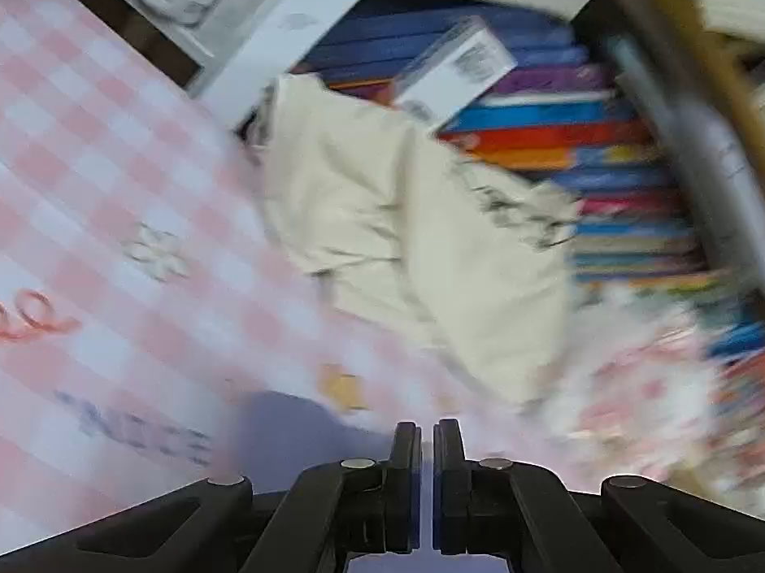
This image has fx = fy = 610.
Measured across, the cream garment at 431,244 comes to 5.7 inches.
